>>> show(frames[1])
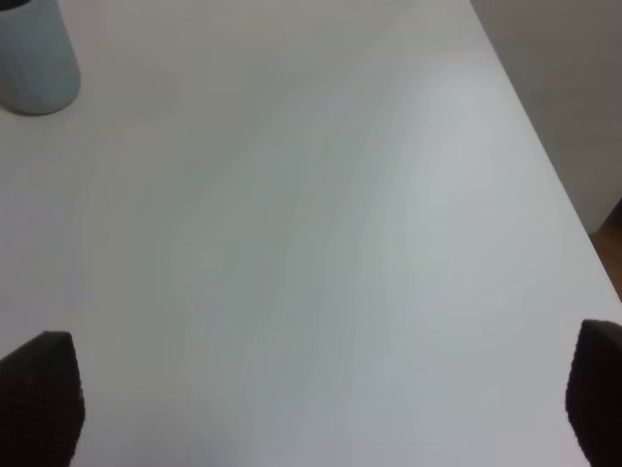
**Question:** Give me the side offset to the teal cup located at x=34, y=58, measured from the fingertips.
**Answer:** left 186 mm

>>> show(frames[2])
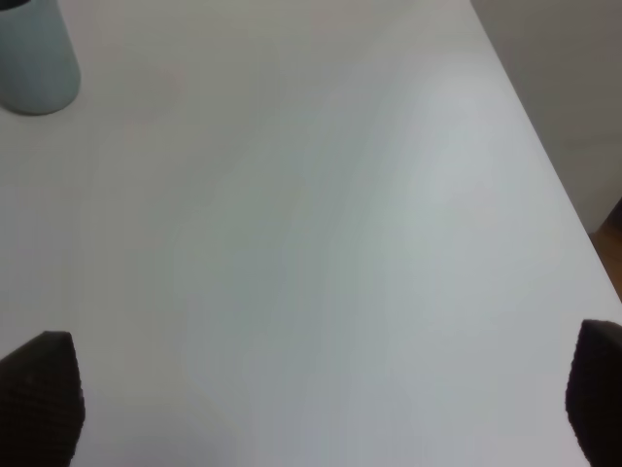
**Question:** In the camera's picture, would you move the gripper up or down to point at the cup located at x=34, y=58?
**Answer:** up

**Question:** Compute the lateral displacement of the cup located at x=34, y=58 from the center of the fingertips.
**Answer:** left 186 mm

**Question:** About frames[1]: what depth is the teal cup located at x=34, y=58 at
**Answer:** 393 mm

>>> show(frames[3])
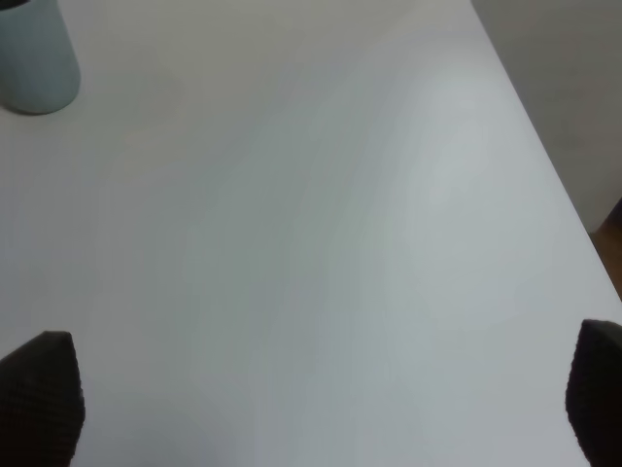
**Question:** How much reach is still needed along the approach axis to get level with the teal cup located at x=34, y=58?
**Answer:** 310 mm

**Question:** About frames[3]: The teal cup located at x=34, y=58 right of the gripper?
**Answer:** no

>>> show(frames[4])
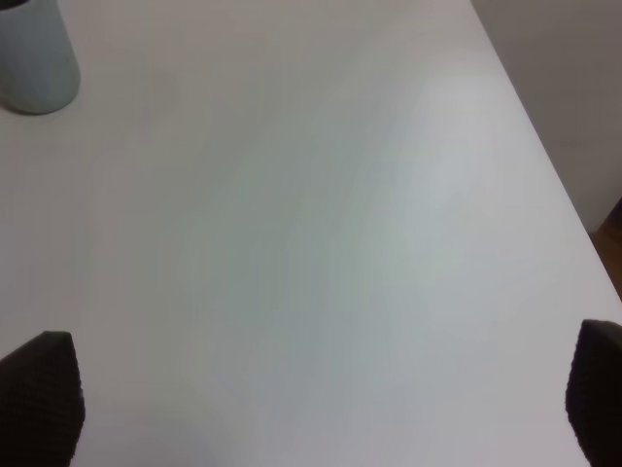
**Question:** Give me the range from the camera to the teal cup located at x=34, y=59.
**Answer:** 394 mm

